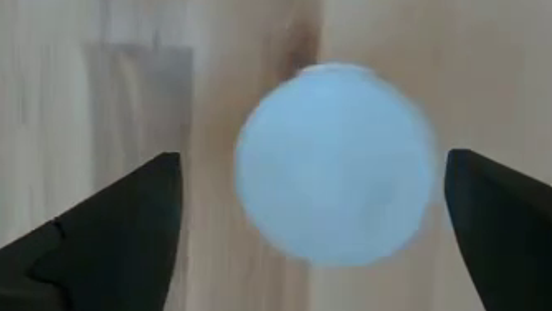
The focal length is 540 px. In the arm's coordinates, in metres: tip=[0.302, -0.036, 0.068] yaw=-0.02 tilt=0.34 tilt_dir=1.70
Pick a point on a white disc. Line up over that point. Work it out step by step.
White disc: pixel (337, 174)
Going straight down, the gripper lands at: (312, 167)
Gap right in the picture: about 0.006 m
Gap up in the picture: about -0.001 m
Picture right, in the arm's axes = (cos(yaw), sin(yaw)) = (cos(-0.02), sin(-0.02)) = (1.000, -0.020)
Picture up, in the arm's axes = (-sin(yaw), cos(yaw)) = (0.020, 1.000)
Move = gap right * picture right + gap up * picture up = 0.006 * (1.000, -0.020) + (-0.001) * (0.020, 1.000) = (0.006, -0.001) m
Target = tip + move = (0.302, -0.036) + (0.006, -0.001) = (0.308, -0.037) m
Distance to move = sqrt(0.006^2 + (-0.001)^2) = 0.006 m
Lined up already (within 0.02 m)? 0.006 < 0.02, so yes
